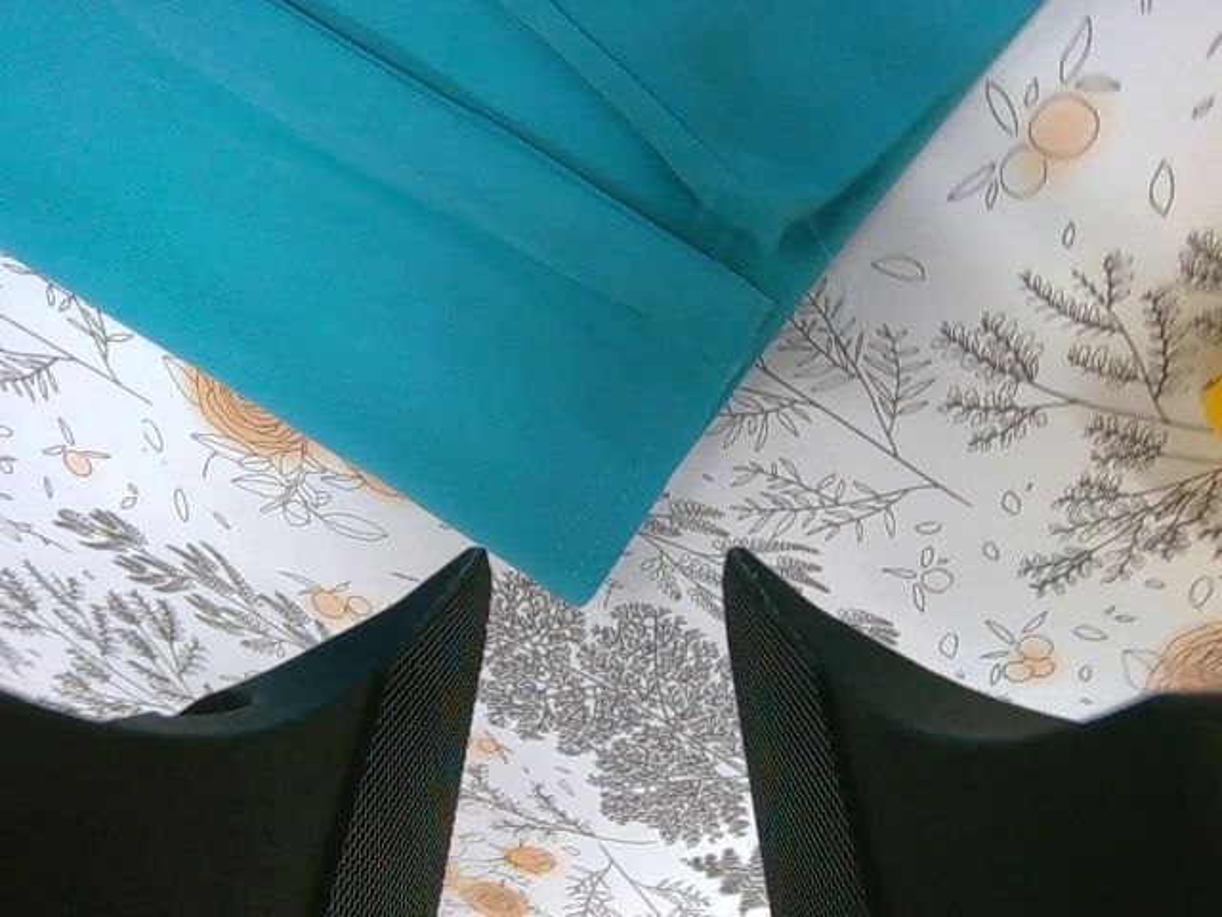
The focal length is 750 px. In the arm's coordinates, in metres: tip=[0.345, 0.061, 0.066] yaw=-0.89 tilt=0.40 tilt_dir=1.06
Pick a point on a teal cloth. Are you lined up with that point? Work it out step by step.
Teal cloth: pixel (401, 218)
Spot straight below the gripper: (635, 455)
Gap right in the image ≈ -0.056 m
Gap up in the image ≈ 0.056 m
Image right, in the arm's axes = (cos(yaw), sin(yaw)) = (cos(-0.89), sin(-0.89)) = (0.629, -0.777)
Image up, in the arm's axes = (-sin(yaw), cos(yaw)) = (0.777, 0.629)
Move = gap right × image right + gap up × image up = -0.056 × (0.629, -0.777) + 0.056 × (0.777, 0.629) = (0.008, 0.079) m
New position = tip + move = (0.345, 0.061) + (0.008, 0.079) = (0.353, 0.140) m
Distance to move = √(0.008² + 0.079²) = 0.079 m
Lined up (within 0.02 m)? 0.079 ≥ 0.02, so no
